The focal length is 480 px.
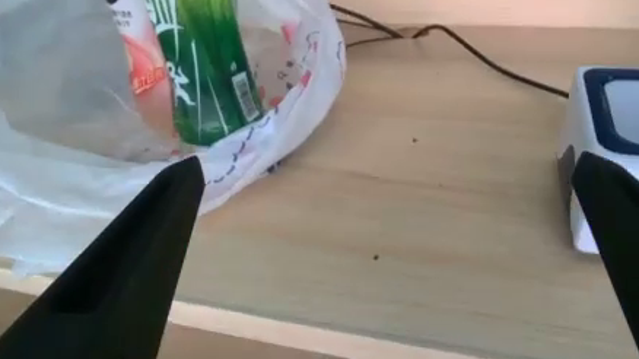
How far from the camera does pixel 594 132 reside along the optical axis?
0.230 meters

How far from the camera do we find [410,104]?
17.10 inches

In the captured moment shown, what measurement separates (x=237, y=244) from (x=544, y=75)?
13.91 inches

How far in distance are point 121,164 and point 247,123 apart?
8.9 centimetres

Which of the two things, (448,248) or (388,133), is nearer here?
(448,248)

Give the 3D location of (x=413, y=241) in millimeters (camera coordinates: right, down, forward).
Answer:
(58, 38, 289)

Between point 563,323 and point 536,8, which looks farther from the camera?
point 536,8

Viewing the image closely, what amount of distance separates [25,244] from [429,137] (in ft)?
0.937

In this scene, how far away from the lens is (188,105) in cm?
33.6

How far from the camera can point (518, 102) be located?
417 mm

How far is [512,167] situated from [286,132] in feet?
0.544

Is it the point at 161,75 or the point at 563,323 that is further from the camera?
the point at 161,75

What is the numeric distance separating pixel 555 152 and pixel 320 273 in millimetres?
206

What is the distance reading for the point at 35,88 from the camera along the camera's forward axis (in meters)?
0.401

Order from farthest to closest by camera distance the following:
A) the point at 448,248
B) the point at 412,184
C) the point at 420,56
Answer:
the point at 420,56 → the point at 412,184 → the point at 448,248

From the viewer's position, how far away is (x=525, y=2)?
22.43 inches

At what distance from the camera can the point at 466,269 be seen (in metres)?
0.267

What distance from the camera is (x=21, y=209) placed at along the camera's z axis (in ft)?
0.972

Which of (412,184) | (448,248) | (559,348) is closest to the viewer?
(559,348)

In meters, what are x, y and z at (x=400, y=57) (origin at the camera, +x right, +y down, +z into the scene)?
(0.090, -0.137, 0.528)

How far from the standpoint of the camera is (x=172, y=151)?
0.394 metres

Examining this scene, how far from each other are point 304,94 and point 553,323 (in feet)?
0.696

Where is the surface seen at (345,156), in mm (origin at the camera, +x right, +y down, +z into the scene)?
(20, -18, 372)
